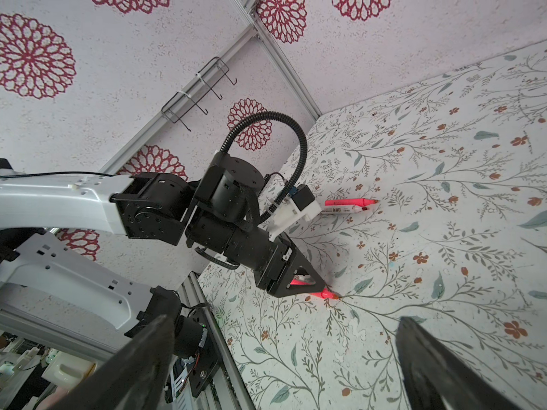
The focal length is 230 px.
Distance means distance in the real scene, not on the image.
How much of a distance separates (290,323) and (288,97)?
2.533 feet

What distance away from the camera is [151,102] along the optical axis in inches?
26.85

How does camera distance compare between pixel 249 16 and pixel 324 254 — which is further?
pixel 249 16

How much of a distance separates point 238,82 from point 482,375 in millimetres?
858

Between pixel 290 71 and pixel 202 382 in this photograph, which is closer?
pixel 202 382

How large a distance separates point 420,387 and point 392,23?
0.690m

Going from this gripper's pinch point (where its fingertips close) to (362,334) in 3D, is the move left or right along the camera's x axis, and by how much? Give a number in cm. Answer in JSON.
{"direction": "right", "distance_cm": 10.8}

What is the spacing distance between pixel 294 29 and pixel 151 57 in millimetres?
441

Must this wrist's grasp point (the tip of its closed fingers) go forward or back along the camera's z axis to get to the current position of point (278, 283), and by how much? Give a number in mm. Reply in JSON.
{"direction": "forward", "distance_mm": 218}

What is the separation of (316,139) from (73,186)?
63.6cm

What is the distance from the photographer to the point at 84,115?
620mm

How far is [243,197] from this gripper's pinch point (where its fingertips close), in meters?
0.193

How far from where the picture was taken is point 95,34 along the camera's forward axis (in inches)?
23.99

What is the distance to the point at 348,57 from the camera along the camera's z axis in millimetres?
666

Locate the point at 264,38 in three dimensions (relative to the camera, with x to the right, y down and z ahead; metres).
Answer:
(-0.031, -0.548, 0.794)

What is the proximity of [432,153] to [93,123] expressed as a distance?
80.0 centimetres

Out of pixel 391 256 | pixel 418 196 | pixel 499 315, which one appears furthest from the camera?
pixel 418 196

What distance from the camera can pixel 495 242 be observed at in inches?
9.53

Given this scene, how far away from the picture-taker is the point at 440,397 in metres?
0.073

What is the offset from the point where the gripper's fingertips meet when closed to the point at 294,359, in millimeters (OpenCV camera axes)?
(27, 158, 233)

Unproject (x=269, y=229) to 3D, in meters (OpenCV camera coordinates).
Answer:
(-0.005, 0.035, 0.348)

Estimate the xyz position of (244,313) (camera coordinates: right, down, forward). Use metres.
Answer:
(-0.057, 0.204, 0.469)

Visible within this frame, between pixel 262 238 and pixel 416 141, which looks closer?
pixel 262 238

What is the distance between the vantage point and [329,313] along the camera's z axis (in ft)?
1.099

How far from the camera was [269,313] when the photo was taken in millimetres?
420

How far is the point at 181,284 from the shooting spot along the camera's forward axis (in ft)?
2.576

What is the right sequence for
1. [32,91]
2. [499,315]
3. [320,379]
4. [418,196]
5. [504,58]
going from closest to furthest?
[499,315]
[320,379]
[418,196]
[504,58]
[32,91]
